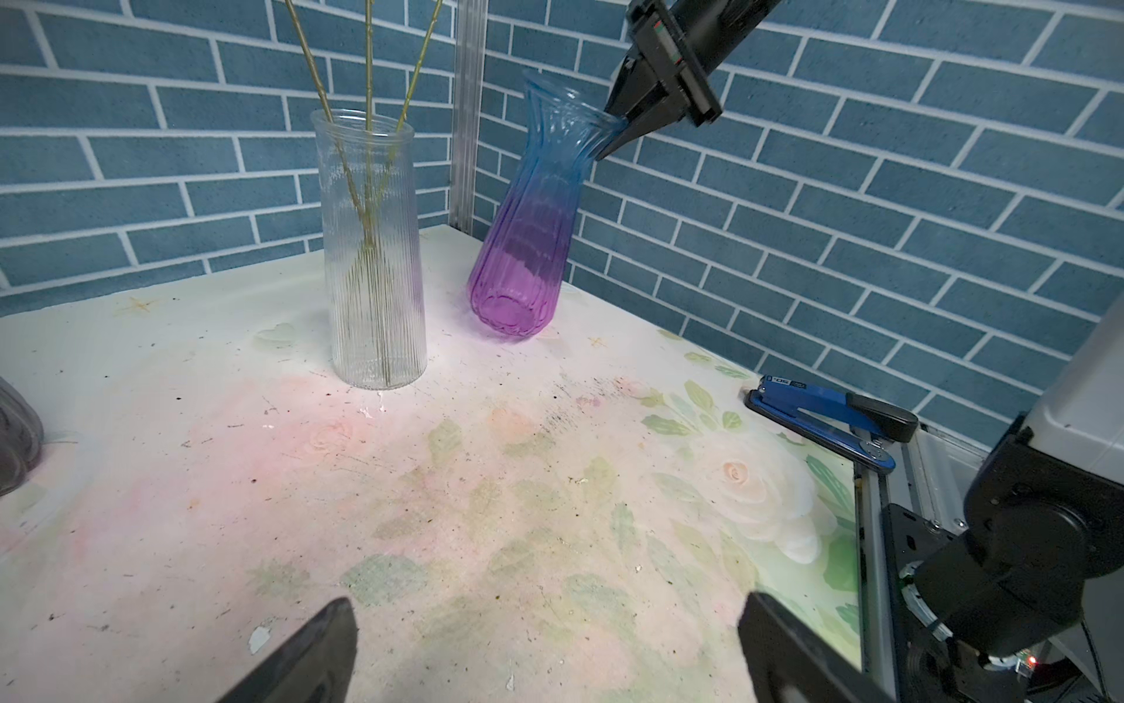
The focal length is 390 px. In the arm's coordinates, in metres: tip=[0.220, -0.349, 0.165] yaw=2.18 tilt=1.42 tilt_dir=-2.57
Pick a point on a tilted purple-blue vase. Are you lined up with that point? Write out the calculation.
Tilted purple-blue vase: at (523, 243)
Where the gripper would land if it went straight down: below the picture
Gap right in the picture ~ -0.018 m
Gap up in the picture ~ 0.349 m
Picture right, in the arm's axes = (cos(yaw), sin(yaw)) = (cos(2.18), sin(2.18)) = (-0.572, 0.820)
Picture up, in the arm's axes = (-sin(yaw), cos(yaw)) = (-0.820, -0.572)
Move = gap right * picture right + gap up * picture up = -0.018 * (-0.572, 0.820) + 0.349 * (-0.820, -0.572) = (-0.276, -0.214) m
Goal = tip + move = (0.220, -0.349) + (-0.276, -0.214) = (-0.056, -0.563) m
Length of the move = sqrt((-0.276)**2 + (-0.214)**2) = 0.349 m
Lined up (within 0.02 m)? 0.349 >= 0.02, so no
